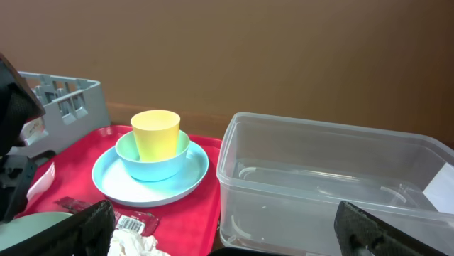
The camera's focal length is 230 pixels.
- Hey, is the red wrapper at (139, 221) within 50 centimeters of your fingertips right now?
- yes
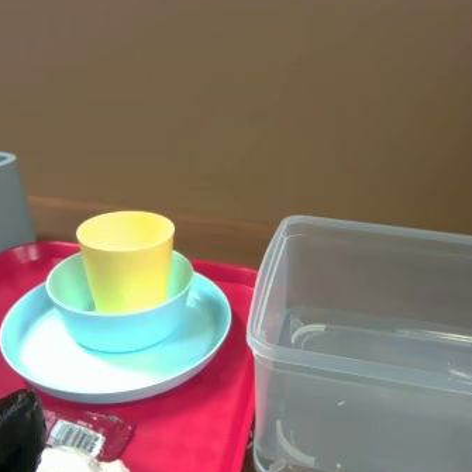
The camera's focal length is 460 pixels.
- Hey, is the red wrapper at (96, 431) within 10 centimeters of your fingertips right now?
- no
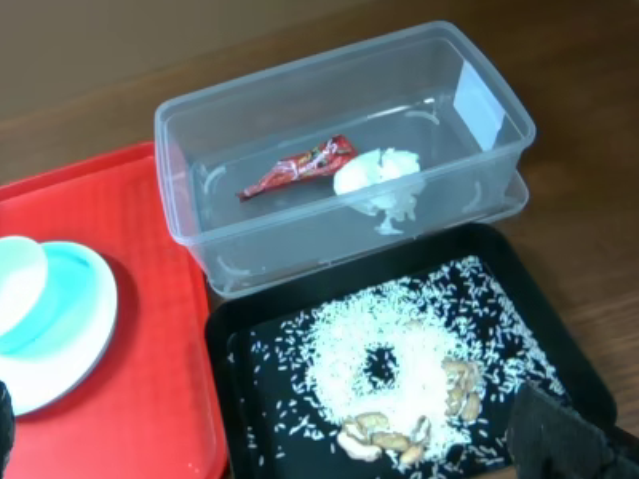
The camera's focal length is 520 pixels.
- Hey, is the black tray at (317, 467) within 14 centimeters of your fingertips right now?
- no
